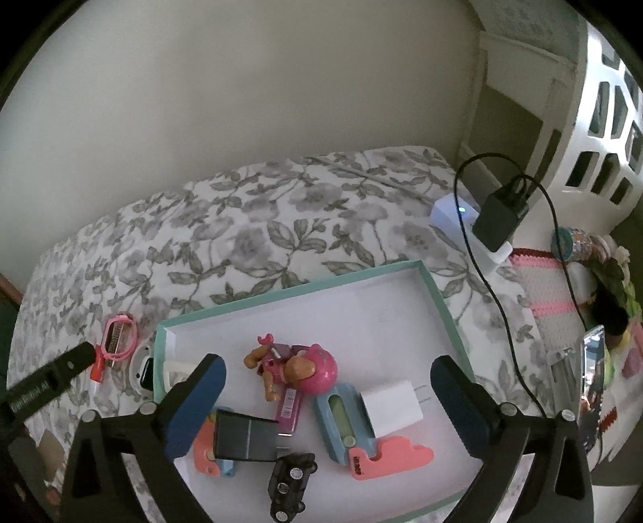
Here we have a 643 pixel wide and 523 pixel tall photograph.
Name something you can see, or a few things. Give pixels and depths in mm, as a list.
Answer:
- bed [281,225]: 310 mm
- figurine [289,369]: 180 mm

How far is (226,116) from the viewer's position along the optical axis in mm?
355

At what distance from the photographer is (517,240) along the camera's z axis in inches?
10.84

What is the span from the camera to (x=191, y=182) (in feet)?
1.342

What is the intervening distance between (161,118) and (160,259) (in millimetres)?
290

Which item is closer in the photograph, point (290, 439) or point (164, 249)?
point (290, 439)

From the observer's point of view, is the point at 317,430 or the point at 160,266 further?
the point at 160,266

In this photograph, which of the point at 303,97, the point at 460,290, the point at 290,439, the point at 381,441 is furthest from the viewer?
the point at 303,97

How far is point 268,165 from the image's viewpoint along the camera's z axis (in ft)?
1.326

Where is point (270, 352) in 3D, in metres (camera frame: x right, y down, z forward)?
(-0.046, 0.058, 0.198)

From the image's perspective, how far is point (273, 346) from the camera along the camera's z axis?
198 mm

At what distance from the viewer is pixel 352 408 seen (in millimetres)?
185

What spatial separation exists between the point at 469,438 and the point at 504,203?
0.231m

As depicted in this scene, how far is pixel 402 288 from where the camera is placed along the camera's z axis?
10.00 inches

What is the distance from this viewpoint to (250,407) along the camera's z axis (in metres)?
0.205

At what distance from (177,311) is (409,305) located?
272 mm

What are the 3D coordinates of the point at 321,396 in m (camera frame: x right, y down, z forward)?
(-0.004, 0.094, 0.191)

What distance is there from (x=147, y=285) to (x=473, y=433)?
387 mm
